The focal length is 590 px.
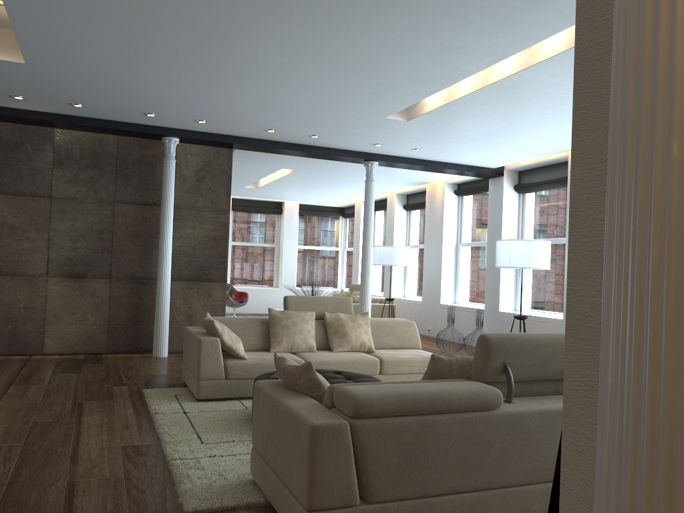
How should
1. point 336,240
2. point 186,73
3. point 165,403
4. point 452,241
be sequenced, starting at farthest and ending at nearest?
point 336,240, point 452,241, point 186,73, point 165,403

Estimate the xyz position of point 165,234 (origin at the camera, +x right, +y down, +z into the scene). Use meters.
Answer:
(-2.32, -0.29, 7.79)

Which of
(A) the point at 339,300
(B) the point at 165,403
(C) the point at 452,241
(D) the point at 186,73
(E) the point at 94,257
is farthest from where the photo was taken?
(C) the point at 452,241

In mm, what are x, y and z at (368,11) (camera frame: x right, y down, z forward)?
(179, -1656, 4008)

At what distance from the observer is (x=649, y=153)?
0.88 meters

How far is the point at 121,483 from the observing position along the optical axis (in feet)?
10.8

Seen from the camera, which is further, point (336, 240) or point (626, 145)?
point (336, 240)

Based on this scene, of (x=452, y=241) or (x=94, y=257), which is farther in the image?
(x=452, y=241)

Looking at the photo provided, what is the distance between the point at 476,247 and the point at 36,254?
720cm

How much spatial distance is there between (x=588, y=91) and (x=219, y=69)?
4.42 metres

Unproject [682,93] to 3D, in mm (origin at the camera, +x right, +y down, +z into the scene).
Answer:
(497, -237, 865)

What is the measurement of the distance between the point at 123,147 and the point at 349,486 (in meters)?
6.55

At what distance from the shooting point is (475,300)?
1083 cm

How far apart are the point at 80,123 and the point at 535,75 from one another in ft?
17.5

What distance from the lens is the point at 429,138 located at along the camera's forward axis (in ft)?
25.3

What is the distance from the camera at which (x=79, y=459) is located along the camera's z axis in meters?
3.68

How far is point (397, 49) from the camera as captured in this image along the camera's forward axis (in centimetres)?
467

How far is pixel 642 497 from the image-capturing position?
86cm

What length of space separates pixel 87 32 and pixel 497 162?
6319mm

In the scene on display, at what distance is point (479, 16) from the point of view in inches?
158

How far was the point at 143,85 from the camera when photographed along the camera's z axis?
5911mm

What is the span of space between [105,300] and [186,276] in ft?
3.51

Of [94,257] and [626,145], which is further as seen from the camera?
[94,257]
